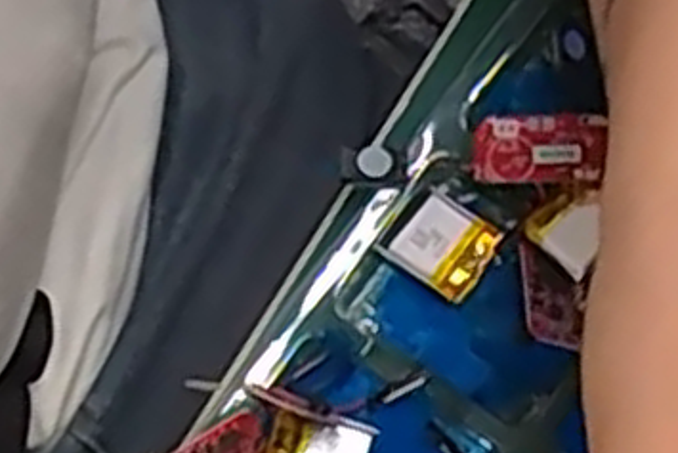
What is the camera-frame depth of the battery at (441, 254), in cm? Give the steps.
Opposite edges: (401, 225), (480, 279)
Real size parallel to the image plane ≈ 2.1 cm
Size in pixels = √((480 - 401)² + (279 - 225)²) = 96 px
Focal length ≈ 1290 px
Depth = focal length × real size / size in pixels = 1290 × 2.1 / 96 = 28.2 cm
